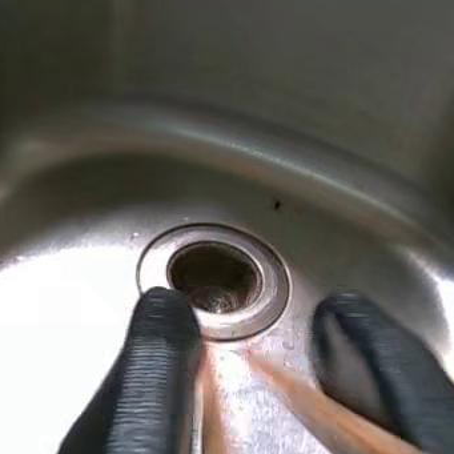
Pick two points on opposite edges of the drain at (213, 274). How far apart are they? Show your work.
True size ≈ 10.1 cm
Edges: (161, 236), (276, 320)
Size in the image = √((276 − 161)² + (320 − 236)²) = 142 px
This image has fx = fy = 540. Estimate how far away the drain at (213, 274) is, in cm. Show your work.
Depth = focal length × true size ÷ size in the image = 540 × 10.1 ÷ 142 = 38.4 cm
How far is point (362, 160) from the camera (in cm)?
40.2
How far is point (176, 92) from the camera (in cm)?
41.7
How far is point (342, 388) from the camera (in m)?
0.085
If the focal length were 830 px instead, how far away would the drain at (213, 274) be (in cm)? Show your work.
Depth = focal length × true size ÷ size in the image = 830 × 10.1 ÷ 142 = 59.0 cm
